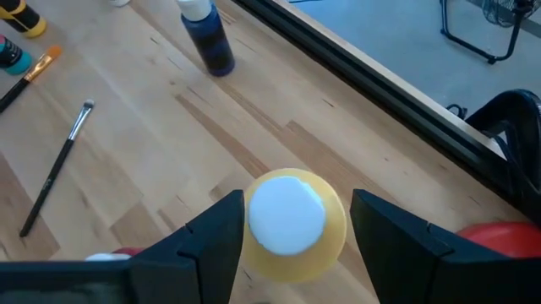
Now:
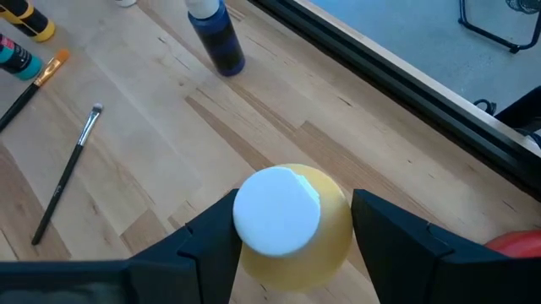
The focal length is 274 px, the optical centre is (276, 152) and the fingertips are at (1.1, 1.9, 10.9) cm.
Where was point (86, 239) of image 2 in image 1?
[76, 231]
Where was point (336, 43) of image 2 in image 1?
[322, 49]
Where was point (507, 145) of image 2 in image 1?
[474, 146]
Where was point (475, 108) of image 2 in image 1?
[446, 112]
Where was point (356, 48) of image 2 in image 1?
[340, 54]
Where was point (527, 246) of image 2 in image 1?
[487, 236]
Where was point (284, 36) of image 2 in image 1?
[273, 40]
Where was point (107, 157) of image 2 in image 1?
[98, 152]
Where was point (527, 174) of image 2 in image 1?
[490, 172]
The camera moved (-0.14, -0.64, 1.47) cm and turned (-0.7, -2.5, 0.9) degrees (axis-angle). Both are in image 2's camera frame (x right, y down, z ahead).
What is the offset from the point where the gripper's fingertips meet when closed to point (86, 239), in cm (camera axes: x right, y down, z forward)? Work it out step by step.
Same point in image 1: (76, 231)
Lens distortion: small
Without the rotation = (76, 231) rotated by (0.7, 2.5, -0.9) degrees = (96, 228)
Parallax in y = 228 - 239 = -11 px
Pixels from centre = 228 - 152 = 76 px
Depth = (focal length * move down - pixels from centre * move ahead) / parallax = (274 * (-0.64) - 76 * 1.47) / (-11) = (-175.36 - 111.72) / (-11) = -287.08 / (-11) = 26.1 cm
Right of the camera: about -18.3 cm
Down from the camera: about 8.4 cm
From the fingertips = (right, down, depth) - fingertips = (-18.3, 8.4, 26.1) - (1.1, 1.9, 10.9) = (-19.4, 6.5, 15.2) cm
Between the fingers? no
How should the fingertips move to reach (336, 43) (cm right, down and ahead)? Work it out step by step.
Same point in image 1: (322, 49)
Lens distortion: small
Without the rotation = (322, 49) rotated by (0.7, 2.5, -0.9) degrees = (333, 43)
Parallax in x = 333 - 336 = -3 px, too small to triangulate
Estimated depth: about 28.5 cm
Right of the camera = (x - centre x) * depth / focal length = (336 - 276) * 28.5 / 274 = 6.2 cm
Down from the camera = (y - centre y) * depth / focal length = (43 - 152) * 28.5 / 274 = -11.3 cm
From the fingertips = (right, down, depth) - fingertips = (6.2, -11.3, 28.5) - (1.1, 1.9, 10.9) = (5.1, -13.2, 17.6) cm
Between the fingers? no
